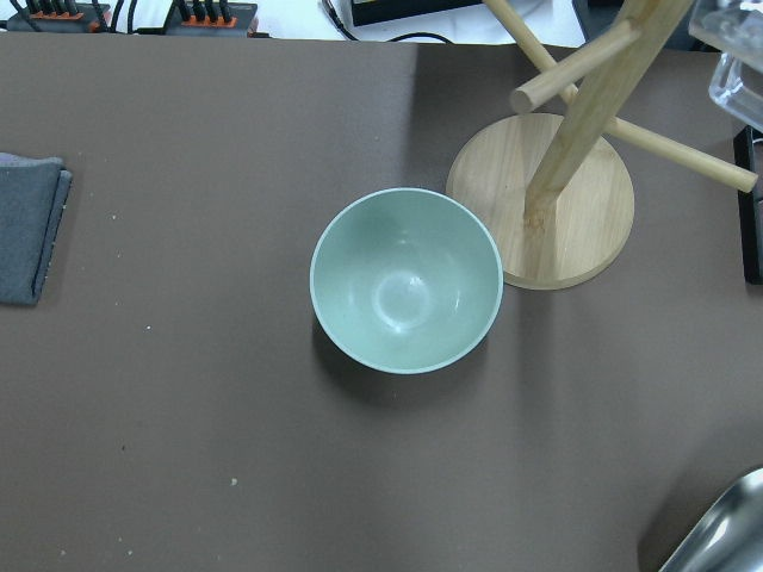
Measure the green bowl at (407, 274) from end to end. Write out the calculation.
Actual size ≈ 13.4 cm
Edges: (310, 281), (502, 281)
Size in the image = 502 - 310 = 192 px
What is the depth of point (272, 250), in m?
0.452
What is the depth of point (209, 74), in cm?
49.5
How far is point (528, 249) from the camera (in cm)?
43.3
